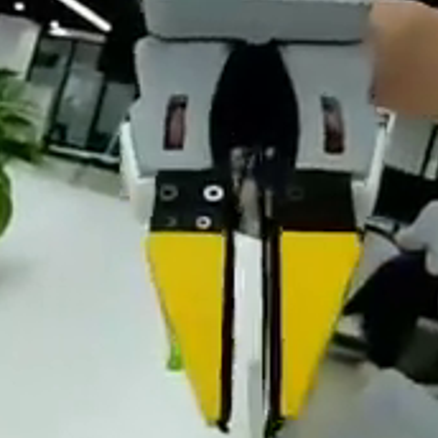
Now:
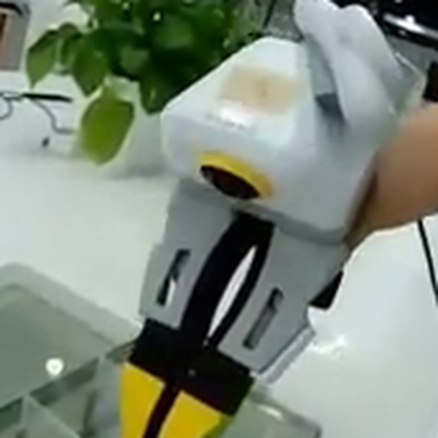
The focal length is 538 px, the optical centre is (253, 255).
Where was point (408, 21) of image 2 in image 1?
hidden
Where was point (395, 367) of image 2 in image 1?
out of view
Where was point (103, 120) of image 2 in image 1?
out of view
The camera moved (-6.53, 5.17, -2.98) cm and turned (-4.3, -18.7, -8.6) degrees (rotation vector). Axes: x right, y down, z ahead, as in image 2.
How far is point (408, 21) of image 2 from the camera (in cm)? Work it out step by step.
In image 1: hidden, so can't triangulate
Depth ≈ 506.5 cm
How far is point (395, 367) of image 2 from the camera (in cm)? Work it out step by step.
In image 1: out of view, so can't triangulate
Depth ≈ 47.4 cm
